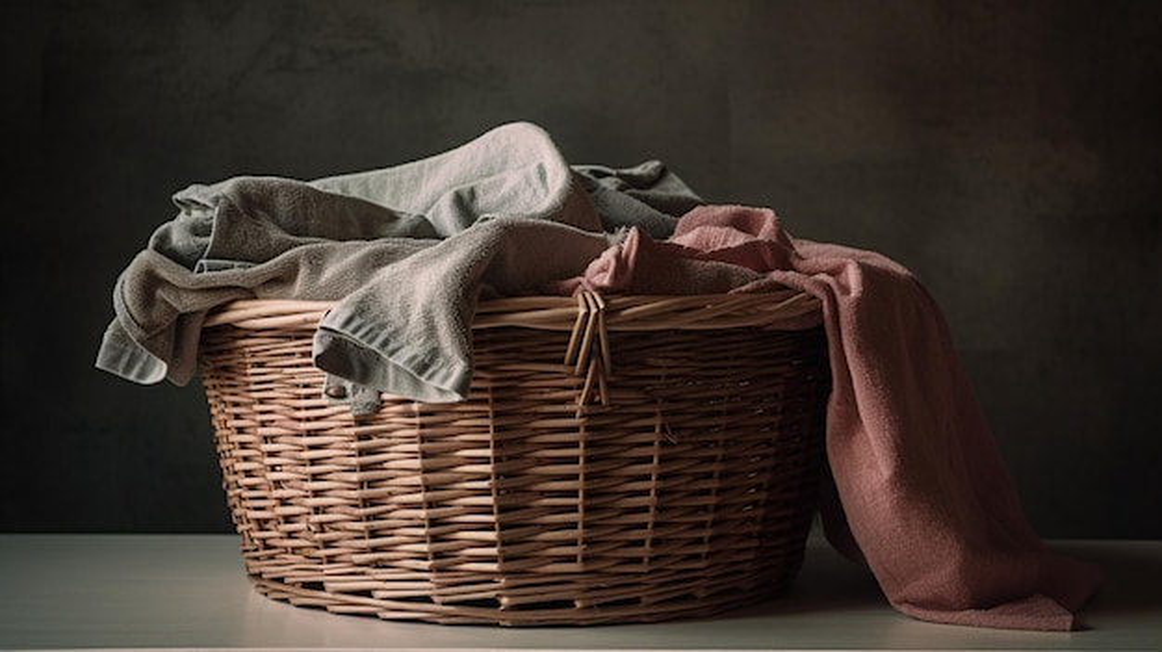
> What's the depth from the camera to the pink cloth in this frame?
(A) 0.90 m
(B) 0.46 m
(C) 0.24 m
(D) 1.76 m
D
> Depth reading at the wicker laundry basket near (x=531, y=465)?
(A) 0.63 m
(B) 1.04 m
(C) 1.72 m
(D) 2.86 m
C
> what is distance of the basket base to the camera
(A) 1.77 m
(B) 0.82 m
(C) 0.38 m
A
